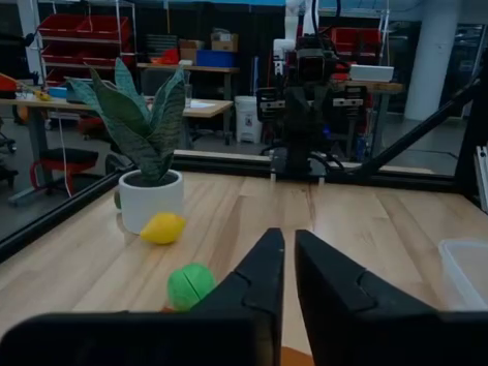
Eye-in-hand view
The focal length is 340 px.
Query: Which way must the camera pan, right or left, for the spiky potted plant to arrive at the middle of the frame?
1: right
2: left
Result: 2
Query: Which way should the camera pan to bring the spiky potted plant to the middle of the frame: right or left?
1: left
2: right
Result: 1
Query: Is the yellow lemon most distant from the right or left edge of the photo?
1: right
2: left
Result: 1
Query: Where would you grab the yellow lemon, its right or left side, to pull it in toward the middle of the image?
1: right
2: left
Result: 1
